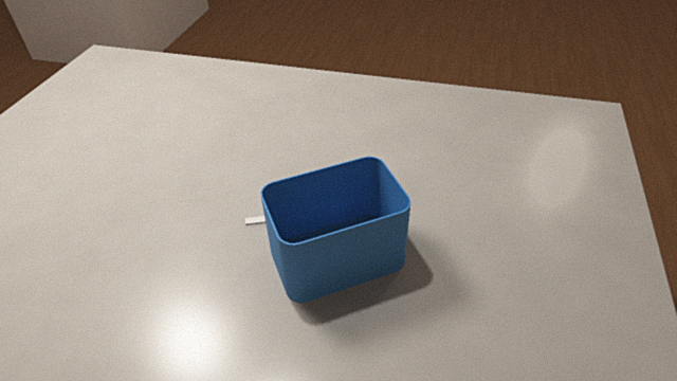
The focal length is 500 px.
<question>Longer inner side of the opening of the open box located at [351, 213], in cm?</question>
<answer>Approx. 13 cm</answer>
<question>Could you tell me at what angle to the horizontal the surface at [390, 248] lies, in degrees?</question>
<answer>Approx. 90°</answer>
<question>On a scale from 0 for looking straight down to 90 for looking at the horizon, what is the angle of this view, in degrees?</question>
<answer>Approx. 47°</answer>
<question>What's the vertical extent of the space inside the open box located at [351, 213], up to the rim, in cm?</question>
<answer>Approx. 9 cm</answer>
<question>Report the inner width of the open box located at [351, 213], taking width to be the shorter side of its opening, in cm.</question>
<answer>Approx. 8 cm</answer>
